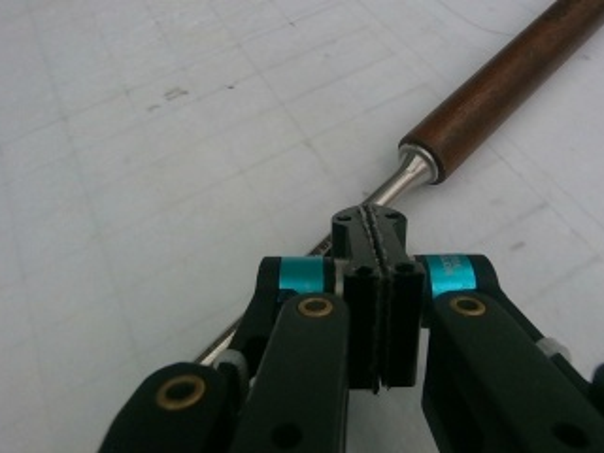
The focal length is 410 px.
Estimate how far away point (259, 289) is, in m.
0.08
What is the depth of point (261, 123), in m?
0.14
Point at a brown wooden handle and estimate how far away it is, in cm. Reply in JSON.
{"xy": [474, 110], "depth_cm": 12.1}
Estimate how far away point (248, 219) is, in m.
0.12
